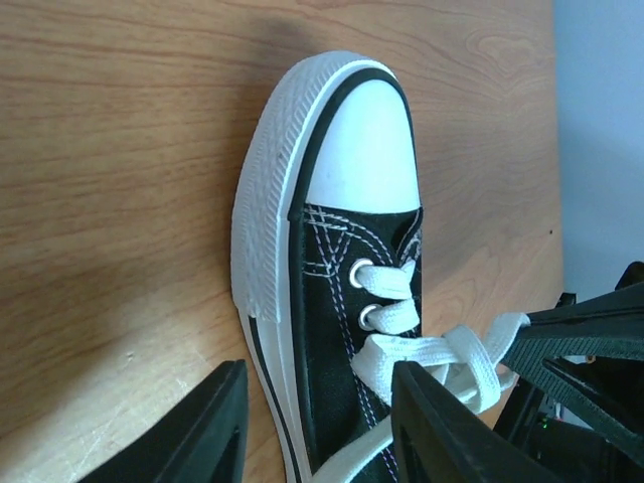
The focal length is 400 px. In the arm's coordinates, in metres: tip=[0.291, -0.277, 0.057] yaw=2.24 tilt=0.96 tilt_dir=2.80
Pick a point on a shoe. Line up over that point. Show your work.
Shoe: pixel (325, 264)
Where the gripper would land: (210, 353)
Offset right in the picture ≈ 0.015 m
Offset up in the picture ≈ 0.029 m
Picture right, in the arm's axes = (cos(yaw), sin(yaw)) = (cos(2.24), sin(2.24)) = (-0.620, 0.784)
Picture up, in the arm's axes = (-sin(yaw), cos(yaw)) = (-0.784, -0.620)
Move = offset right × picture right + offset up × picture up = 0.015 × (-0.620, 0.784) + 0.029 × (-0.784, -0.620) = (-0.032, -0.006) m
Goal = tip + move = (0.291, -0.277) + (-0.032, -0.006) = (0.259, -0.283) m
Length of the move = √((-0.032)² + (-0.006)²) = 0.033 m
Lined up already (within 0.02 m)? 0.033 ≥ 0.02, so no
